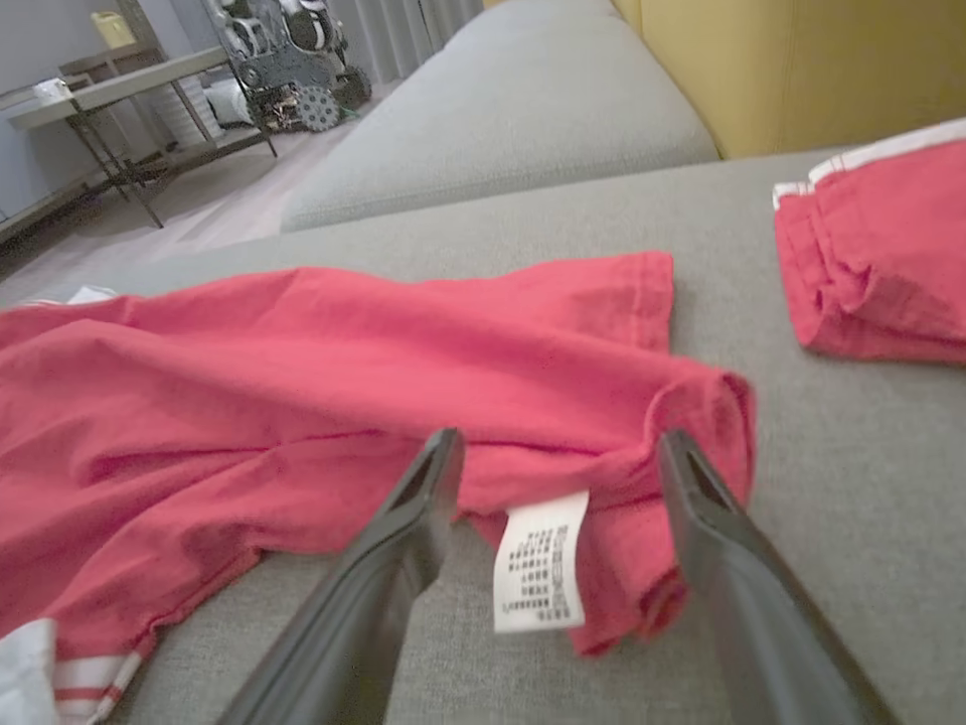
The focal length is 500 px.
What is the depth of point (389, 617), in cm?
7.2
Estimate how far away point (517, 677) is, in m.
0.141
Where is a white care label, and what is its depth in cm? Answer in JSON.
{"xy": [538, 558], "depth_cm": 11.3}
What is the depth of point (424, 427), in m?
0.150
